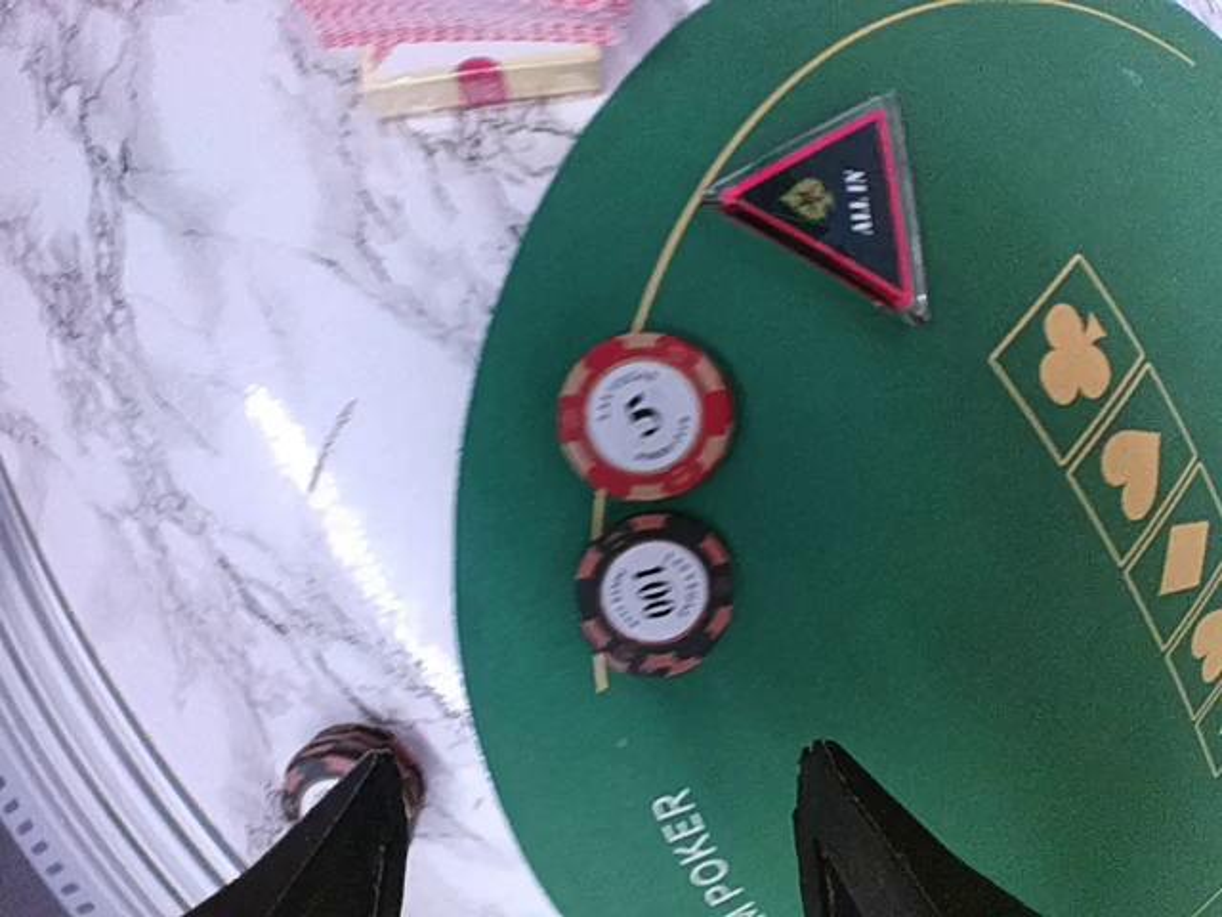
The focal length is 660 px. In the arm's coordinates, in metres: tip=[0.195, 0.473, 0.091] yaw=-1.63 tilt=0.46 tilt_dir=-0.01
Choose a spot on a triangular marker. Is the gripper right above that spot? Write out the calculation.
Triangular marker: pixel (829, 195)
Going straight down, the gripper lands at: (606, 658)
Error right in the image ≈ 0.062 m
Error up in the image ≈ 0.122 m
Image right, in the arm's axes = (cos(yaw), sin(yaw)) = (cos(-1.63), sin(-1.63)) = (-0.059, -0.998)
Image up, in the arm's axes = (-sin(yaw), cos(yaw)) = (0.998, -0.059)
Move = error right × image right + error up × image up = 0.062 × (-0.059, -0.998) + 0.122 × (0.998, -0.059) = (0.118, -0.069) m
Goal = tip + move = (0.195, 0.473) + (0.118, -0.069) = (0.313, 0.404) m
Distance to move = √(0.118² + (-0.069)²) = 0.137 m
Lined up (within 0.02 m)? 0.137 ≥ 0.02, so no
